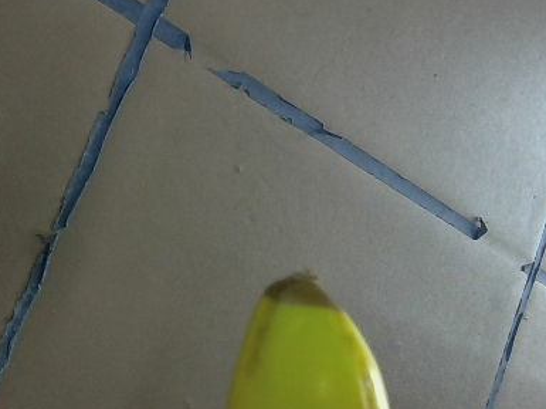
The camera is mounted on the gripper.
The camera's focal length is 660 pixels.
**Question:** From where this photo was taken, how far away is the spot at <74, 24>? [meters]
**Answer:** 0.274 m.

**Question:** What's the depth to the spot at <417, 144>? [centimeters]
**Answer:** 43.3 cm.

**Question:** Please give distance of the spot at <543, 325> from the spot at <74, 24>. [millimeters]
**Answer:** 464 mm.

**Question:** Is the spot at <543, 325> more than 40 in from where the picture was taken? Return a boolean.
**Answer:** False

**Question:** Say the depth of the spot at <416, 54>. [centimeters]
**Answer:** 42.1 cm.

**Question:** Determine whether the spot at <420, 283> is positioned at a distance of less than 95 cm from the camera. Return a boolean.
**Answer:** True

